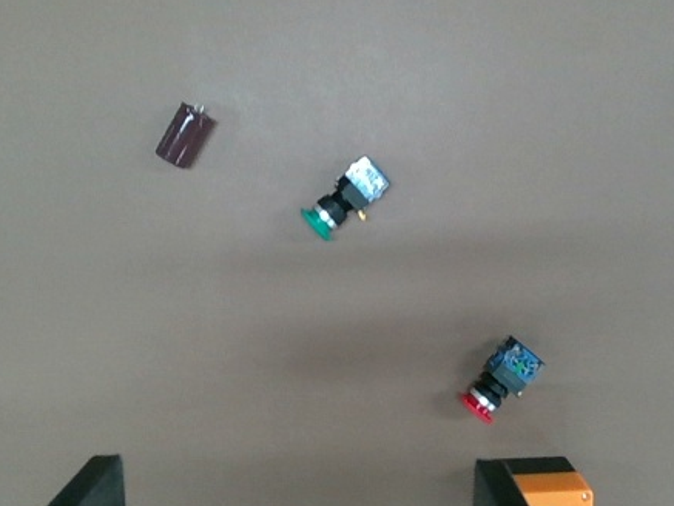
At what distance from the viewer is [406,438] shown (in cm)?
58.0

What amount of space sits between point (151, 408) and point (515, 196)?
40.0cm

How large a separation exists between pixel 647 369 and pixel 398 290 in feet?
0.82

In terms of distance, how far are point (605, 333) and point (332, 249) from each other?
27.0 centimetres

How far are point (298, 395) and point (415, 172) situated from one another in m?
0.24

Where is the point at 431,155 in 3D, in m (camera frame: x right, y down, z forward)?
(0.085, -0.088, 0.538)

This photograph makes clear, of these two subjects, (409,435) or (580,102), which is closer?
(580,102)

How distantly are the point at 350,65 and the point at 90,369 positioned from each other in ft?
1.24

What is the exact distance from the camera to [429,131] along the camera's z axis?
53.5 cm

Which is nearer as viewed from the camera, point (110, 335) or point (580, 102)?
point (580, 102)

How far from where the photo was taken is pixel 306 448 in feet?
1.91

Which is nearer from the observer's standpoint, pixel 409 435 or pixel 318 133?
pixel 318 133

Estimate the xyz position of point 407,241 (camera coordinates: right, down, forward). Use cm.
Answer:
(6.5, -1.1, 55.0)

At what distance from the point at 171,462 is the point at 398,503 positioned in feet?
0.75

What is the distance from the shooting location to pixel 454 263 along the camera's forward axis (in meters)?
0.55

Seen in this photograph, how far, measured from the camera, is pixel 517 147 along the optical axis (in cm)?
53.5

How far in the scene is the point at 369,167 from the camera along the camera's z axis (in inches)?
20.49

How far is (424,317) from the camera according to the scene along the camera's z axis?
0.56 m

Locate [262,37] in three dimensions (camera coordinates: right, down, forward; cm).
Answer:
(-6.5, -18.9, 52.5)

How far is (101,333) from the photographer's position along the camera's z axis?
0.57 m

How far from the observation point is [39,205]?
0.55m
